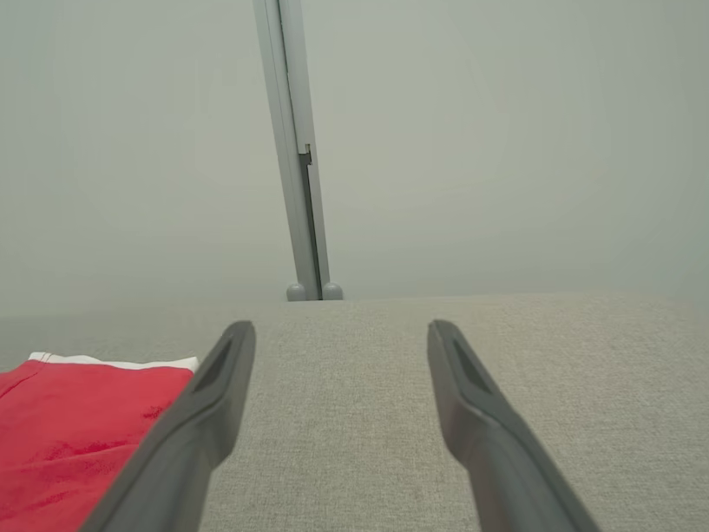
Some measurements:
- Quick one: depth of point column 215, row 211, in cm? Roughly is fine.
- 80cm
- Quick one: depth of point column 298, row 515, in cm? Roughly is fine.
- 24cm
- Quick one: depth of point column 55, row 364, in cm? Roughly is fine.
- 32cm
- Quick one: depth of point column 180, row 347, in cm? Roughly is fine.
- 42cm
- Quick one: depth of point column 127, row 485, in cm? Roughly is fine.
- 6cm
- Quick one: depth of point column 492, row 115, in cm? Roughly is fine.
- 70cm
